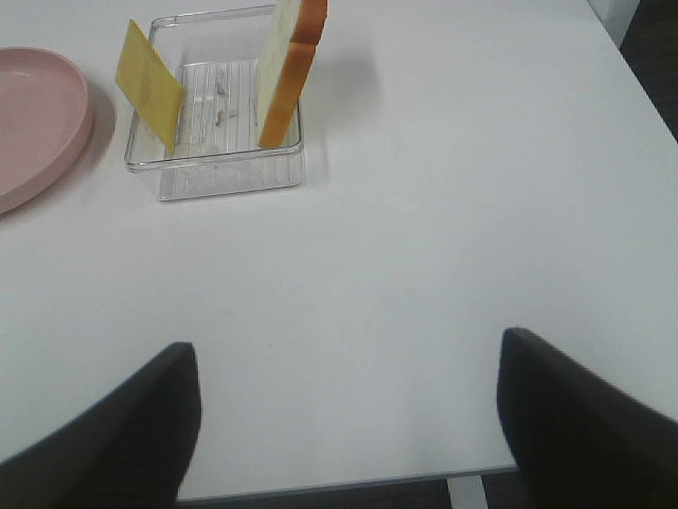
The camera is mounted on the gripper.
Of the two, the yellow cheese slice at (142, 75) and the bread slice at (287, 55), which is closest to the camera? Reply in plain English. The bread slice, I think.
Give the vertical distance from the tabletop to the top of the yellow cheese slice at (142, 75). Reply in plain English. Its top is 7.4 cm up.
